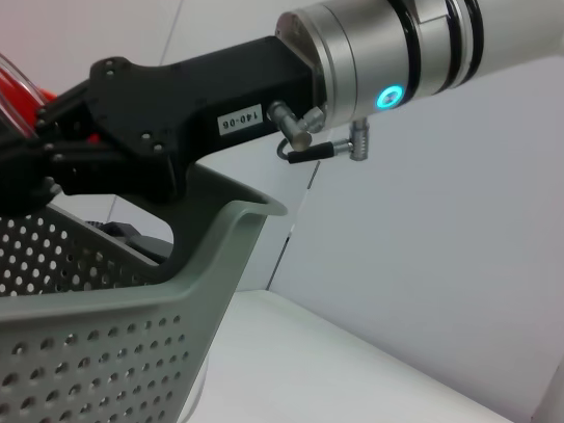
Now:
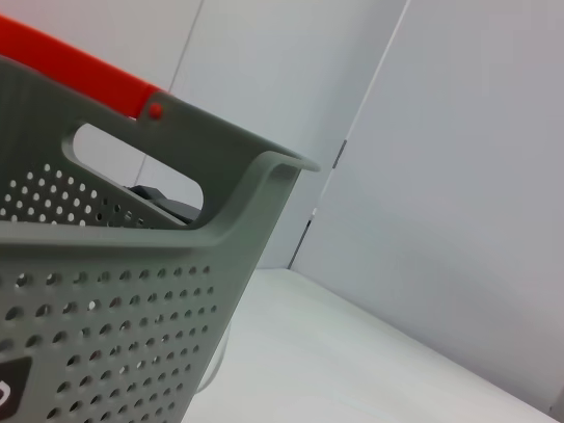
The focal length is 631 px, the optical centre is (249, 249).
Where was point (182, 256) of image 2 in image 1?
[149, 310]
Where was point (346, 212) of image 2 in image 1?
[322, 232]
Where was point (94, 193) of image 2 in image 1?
[65, 235]
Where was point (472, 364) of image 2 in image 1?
[450, 379]
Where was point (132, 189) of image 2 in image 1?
[104, 227]
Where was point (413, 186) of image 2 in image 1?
[387, 205]
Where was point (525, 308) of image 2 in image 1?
[499, 322]
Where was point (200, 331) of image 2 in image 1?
[173, 377]
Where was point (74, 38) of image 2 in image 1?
[43, 78]
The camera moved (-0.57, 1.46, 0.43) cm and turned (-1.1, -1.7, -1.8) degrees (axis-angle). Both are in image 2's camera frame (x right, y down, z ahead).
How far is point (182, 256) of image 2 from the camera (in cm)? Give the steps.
Same point in image 1: (149, 310)
Lens distortion: small
With the camera's turn undone = (149, 310) rotated by (1.1, 1.7, 1.8) degrees = (167, 295)
Shift in y = 295 - 256 = 39 px
Pixels from centre = 295 - 249 = 46 px
Depth = (focal length * move down - pixels from centre * move ahead) / shift = (631 * 1.46 - 46 * 0.43) / 39 = (921.26 - 19.78) / 39 = 901.48 / 39 = 23.1 cm
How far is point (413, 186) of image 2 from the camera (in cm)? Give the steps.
Same point in image 1: (387, 205)
Lens distortion: small
With the camera's turn undone = (387, 205) rotated by (1.1, 1.7, 1.8) degrees = (408, 197)
Shift in y = 197 - 186 = 11 px
Pixels from centre = 197 - 249 = -52 px
Depth = (focal length * move down - pixels from centre * move ahead) / shift = (631 * 1.46 - (-52) * 0.43) / 11 = (921.26 - (-22.36)) / 11 = 943.62 / 11 = 85.8 cm
